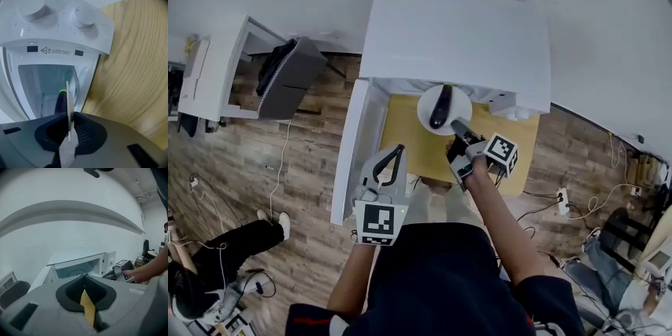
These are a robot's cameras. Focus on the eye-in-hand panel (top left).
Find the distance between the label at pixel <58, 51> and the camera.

105 millimeters

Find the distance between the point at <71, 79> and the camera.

282 millimeters

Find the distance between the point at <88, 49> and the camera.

130 millimeters

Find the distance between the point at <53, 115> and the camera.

76 millimeters

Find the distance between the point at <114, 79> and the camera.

154 millimeters

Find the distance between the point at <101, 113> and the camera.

197 millimeters

